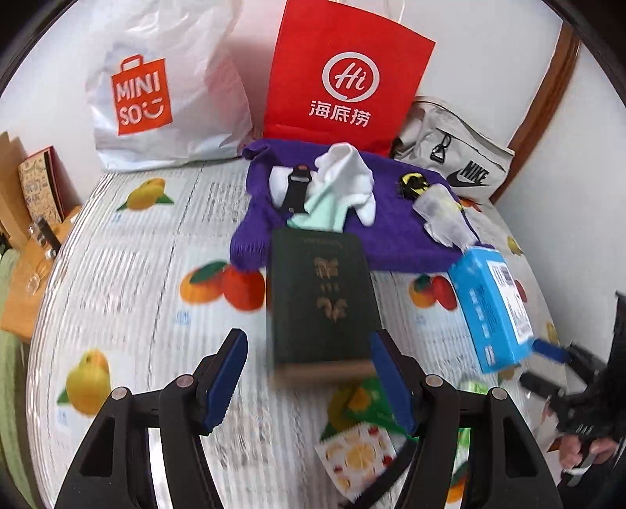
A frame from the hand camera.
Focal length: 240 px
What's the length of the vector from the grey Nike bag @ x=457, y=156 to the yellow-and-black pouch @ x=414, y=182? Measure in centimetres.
14.4 cm
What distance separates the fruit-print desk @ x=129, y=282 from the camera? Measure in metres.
0.191 m
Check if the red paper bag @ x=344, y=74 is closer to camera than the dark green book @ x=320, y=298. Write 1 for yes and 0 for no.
0
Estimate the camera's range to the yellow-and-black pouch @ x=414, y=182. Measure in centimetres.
35.1 cm
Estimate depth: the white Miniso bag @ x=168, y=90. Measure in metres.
0.174 m
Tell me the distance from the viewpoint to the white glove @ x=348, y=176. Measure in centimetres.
25.7 cm
